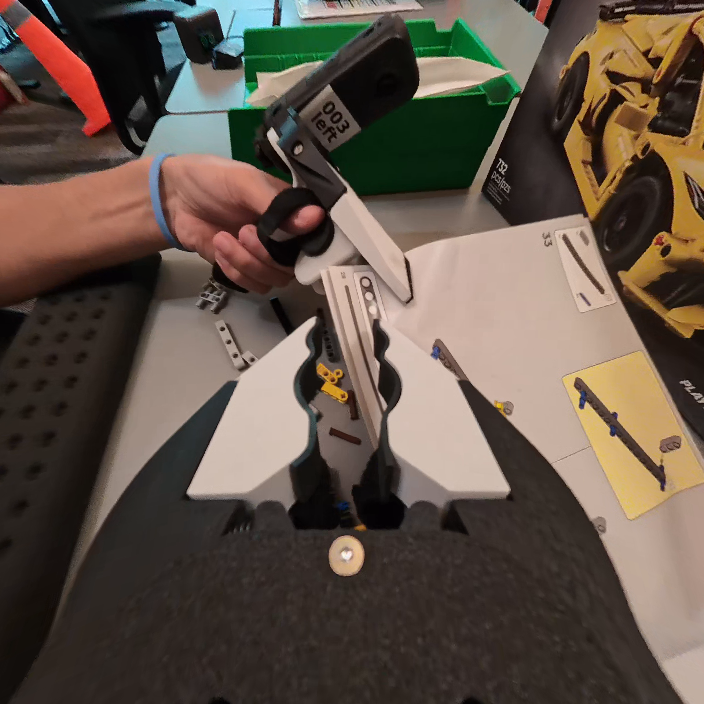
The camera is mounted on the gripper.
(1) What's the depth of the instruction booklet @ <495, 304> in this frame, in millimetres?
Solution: Its depth is about 167 millimetres.
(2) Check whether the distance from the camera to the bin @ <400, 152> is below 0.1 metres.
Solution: No
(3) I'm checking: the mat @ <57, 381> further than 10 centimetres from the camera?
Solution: Yes
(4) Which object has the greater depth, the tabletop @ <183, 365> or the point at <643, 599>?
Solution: The tabletop @ <183, 365>, I'd say.
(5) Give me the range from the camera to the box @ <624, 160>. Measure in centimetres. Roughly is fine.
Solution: Approximately 22 centimetres.
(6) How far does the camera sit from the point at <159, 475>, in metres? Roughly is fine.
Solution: It's about 0.07 metres away.
